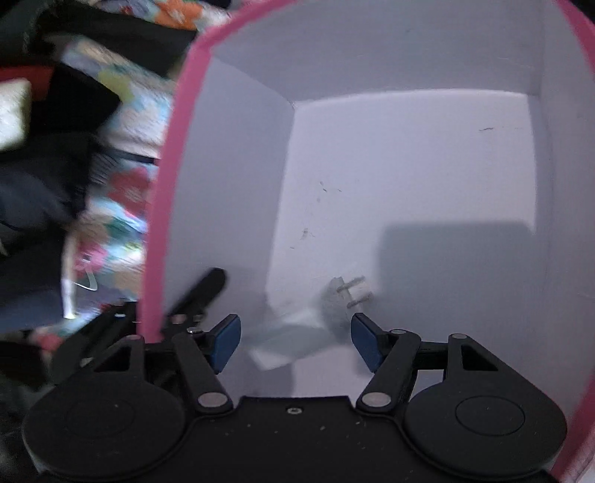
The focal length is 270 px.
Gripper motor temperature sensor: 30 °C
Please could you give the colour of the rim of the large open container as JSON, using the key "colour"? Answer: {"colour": "pink"}
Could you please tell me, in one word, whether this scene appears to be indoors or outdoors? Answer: Indoors
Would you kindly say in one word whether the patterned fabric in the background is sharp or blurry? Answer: Blurry
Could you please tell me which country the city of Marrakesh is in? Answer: Marrakesh is in Morocco.
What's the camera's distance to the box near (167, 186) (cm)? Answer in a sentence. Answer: Looking through the camera, the box near (167, 186) is about 14.5 cm away.
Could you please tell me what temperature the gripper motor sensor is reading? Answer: The gripper motor temperature sensor is reading 30 °C.
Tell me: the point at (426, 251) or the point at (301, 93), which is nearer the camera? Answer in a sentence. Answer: Comparing the point at (426, 251) with the point at (301, 93), the nearer to the camera is the point at (426, 251).
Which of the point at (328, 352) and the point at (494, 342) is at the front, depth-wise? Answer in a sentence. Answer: Between the point at (328, 352) and the point at (494, 342), the one more in the foreground is the point at (494, 342).
